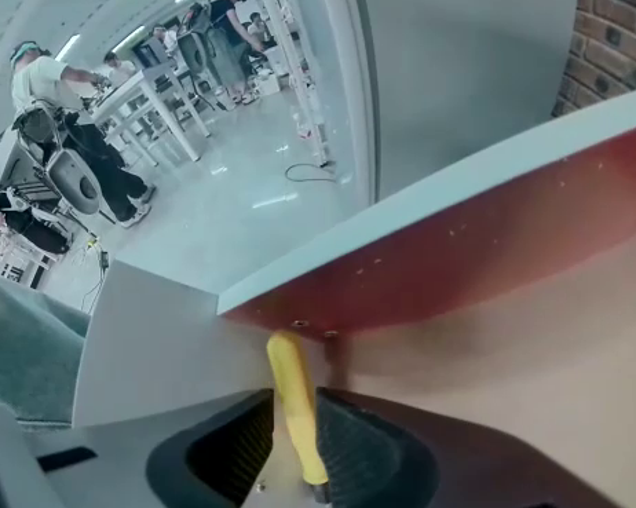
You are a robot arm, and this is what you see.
[request] How long would a straight line from the surface at x=260, y=204 to the surface at x=171, y=149 be (centimeters)?
[reply] Approximately 172.2 cm
[request] As seen in the photo, which lies farther from the camera: the surface at x=318, y=132 or the surface at x=231, y=193?
[reply] The surface at x=231, y=193
[request] What is the depth value of the surface at x=252, y=200 (centimeters)?
[reply] Approximately 94.6 cm
[request] Range to the surface at x=321, y=171 (centimeters)?
[reply] Approximately 94.8 cm
